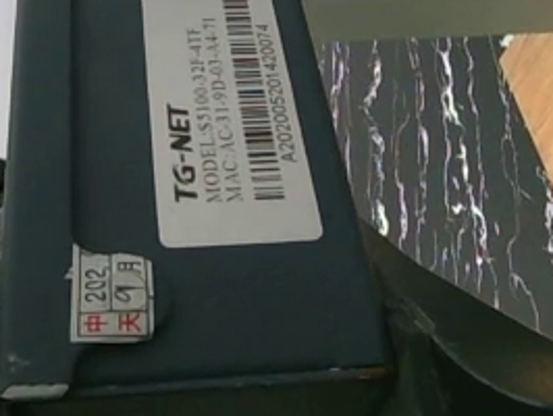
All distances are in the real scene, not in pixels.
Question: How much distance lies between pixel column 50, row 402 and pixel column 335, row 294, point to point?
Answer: 1.3 in

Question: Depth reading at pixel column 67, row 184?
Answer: 3.9 in

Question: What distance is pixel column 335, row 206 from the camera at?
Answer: 4.1 in

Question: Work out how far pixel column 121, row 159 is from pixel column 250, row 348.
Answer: 1.1 in

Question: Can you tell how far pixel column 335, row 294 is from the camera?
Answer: 3.9 in

